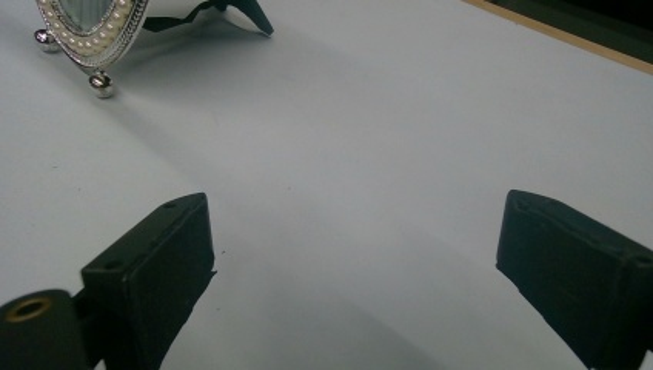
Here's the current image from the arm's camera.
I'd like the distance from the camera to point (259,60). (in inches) Roughly 8.8 inches
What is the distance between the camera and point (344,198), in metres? Roughly 0.160 metres
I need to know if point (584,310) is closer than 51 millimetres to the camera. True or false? False
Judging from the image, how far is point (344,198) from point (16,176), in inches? Roughly 5.5 inches
